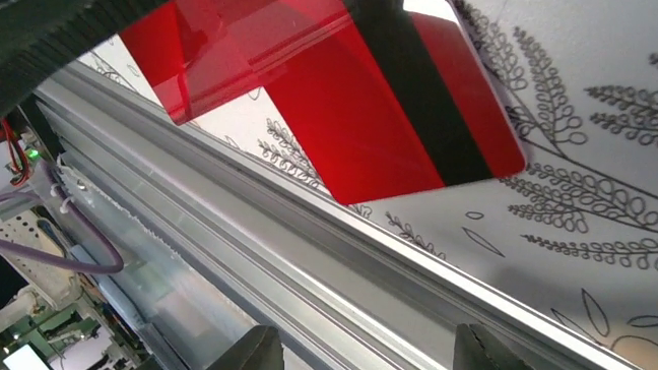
- How far do the fingertips need to slide left or right to match up with the red credit card, in centimeters?
- Looks like 1.0 cm left.
- wrist cam: the red credit card above or below the jaws' center line, how far
Answer in centimeters.
- 6.5 cm up.
- How far away along the pointing direction is the red credit card from the gripper fingertips, in centimeters?
- It's 1.1 cm.
